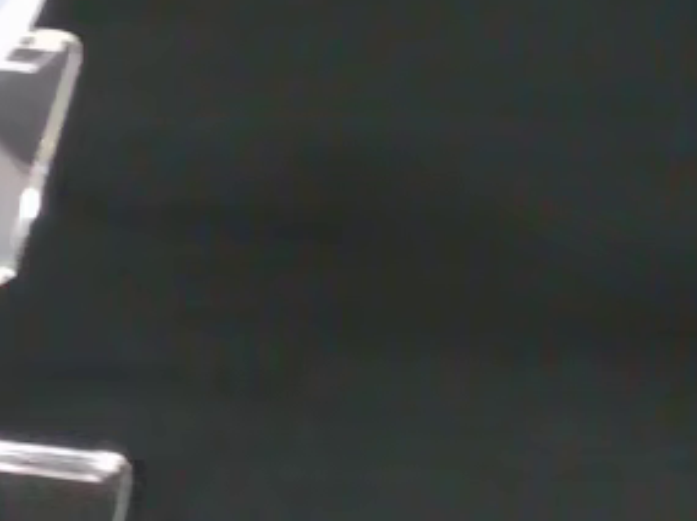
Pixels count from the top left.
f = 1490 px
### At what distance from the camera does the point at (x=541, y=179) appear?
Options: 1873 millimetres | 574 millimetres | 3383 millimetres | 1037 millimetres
574 millimetres

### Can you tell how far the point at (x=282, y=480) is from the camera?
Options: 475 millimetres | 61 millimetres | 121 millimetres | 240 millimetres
475 millimetres

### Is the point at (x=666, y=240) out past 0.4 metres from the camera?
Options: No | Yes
Yes

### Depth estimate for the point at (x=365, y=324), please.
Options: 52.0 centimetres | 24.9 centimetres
52.0 centimetres

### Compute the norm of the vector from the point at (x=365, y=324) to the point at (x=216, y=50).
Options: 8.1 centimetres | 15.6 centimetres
15.6 centimetres

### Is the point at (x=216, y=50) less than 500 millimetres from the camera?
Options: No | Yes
No

